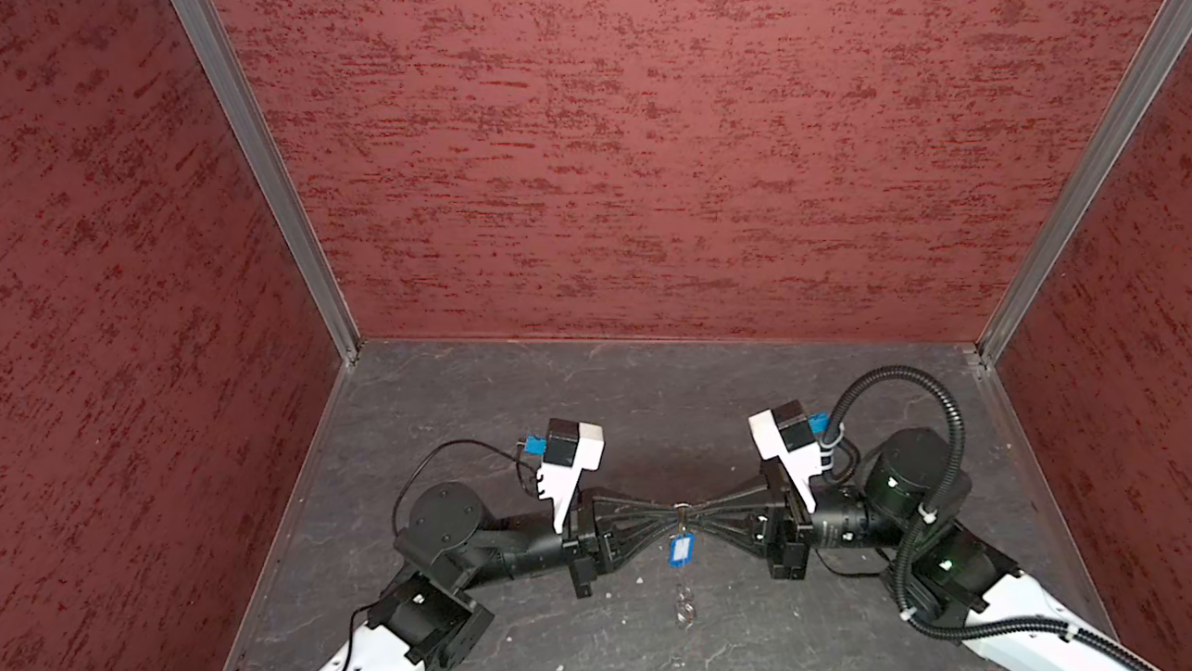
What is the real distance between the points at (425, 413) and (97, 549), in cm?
50.2
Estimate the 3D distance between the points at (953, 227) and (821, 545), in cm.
72.0
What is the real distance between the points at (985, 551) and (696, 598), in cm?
44.8
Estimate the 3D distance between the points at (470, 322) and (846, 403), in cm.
87.7
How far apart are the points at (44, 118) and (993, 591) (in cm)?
94.0
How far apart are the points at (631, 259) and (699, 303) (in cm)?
15.8
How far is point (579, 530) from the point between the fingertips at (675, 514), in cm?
9.7
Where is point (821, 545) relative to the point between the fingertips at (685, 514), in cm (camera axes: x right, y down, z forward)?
11.9, 2.5, -1.5
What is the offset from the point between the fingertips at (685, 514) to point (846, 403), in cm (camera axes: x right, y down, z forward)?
11.9, -10.0, -8.7
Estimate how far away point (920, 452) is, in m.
0.54
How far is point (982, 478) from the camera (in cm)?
106.4
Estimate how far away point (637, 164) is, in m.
0.99
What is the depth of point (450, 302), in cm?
120.6
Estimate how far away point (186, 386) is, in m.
0.83
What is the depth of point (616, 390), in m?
1.18
